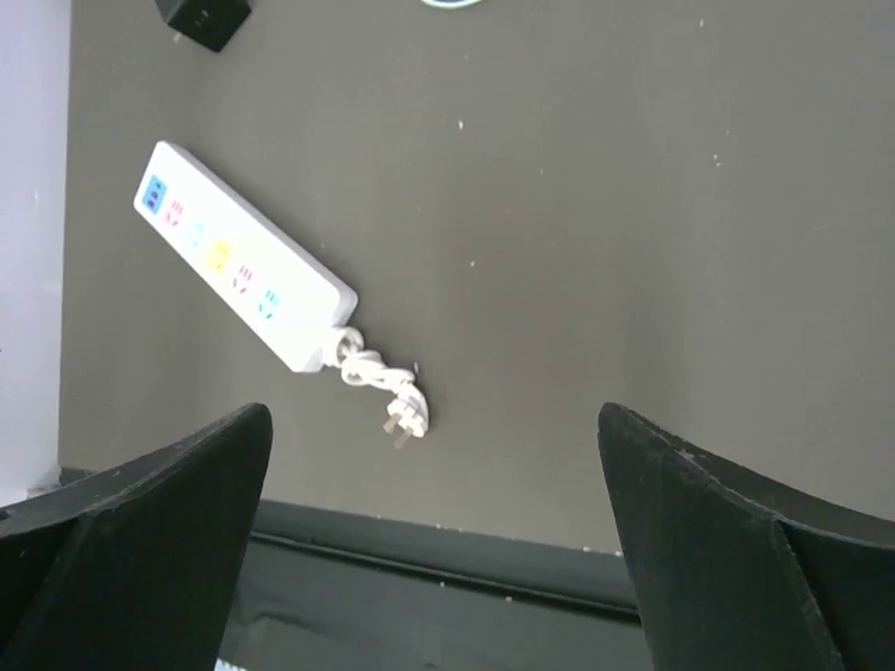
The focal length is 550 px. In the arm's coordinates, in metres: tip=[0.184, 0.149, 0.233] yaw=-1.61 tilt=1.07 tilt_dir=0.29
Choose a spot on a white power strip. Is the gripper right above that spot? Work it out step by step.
White power strip: pixel (271, 283)
Going straight down, the gripper lands at: (623, 405)
Gap right in the picture ≈ -0.279 m
Gap up in the picture ≈ 0.100 m
Picture right, in the arm's axes = (cos(yaw), sin(yaw)) = (cos(-1.61), sin(-1.61)) = (-0.039, -0.999)
Picture up, in the arm's axes = (-sin(yaw), cos(yaw)) = (0.999, -0.039)
Move = gap right * picture right + gap up * picture up = -0.279 * (-0.039, -0.999) + 0.100 * (0.999, -0.039) = (0.111, 0.275) m
New position = tip + move = (0.184, 0.149) + (0.111, 0.275) = (0.295, 0.424) m
Length of the move = sqrt(0.111^2 + 0.275^2) = 0.297 m
Lined up (within 0.02 m)? 0.297 >= 0.02, so no
